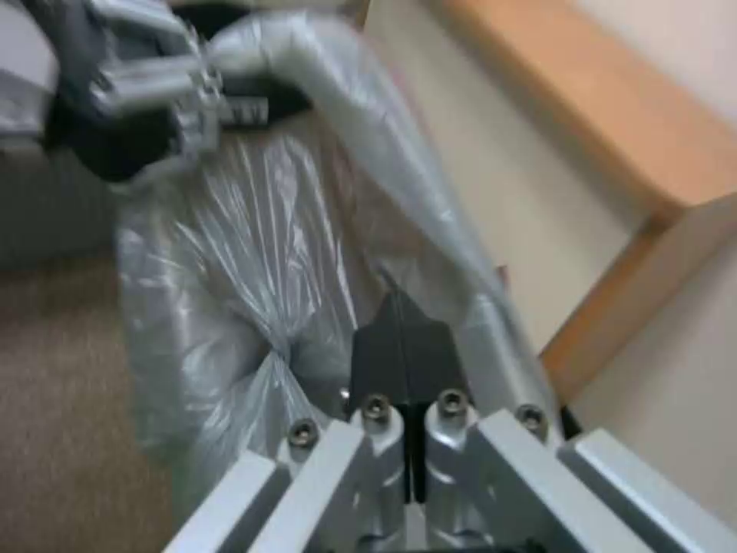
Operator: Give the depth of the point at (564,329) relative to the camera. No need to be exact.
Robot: That's 31 centimetres.
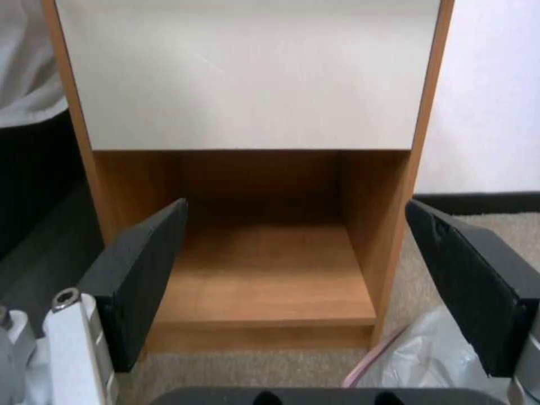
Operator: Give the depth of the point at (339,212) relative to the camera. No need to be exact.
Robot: That's 61 centimetres.
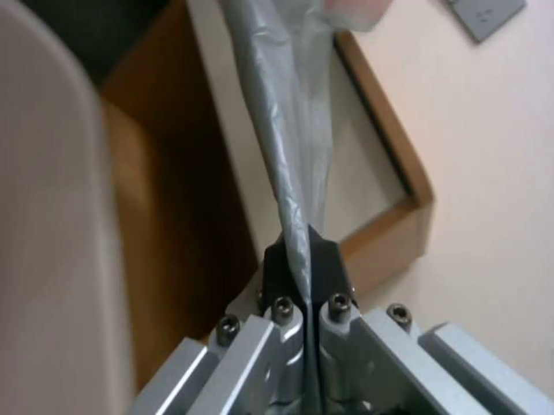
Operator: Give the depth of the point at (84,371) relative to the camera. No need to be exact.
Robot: That's 13 centimetres.
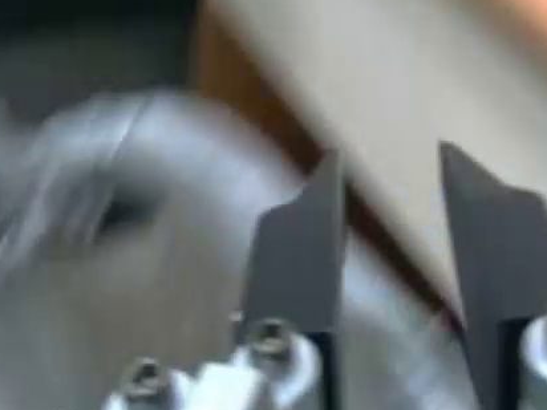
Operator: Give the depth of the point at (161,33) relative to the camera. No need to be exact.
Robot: That's 73 centimetres.
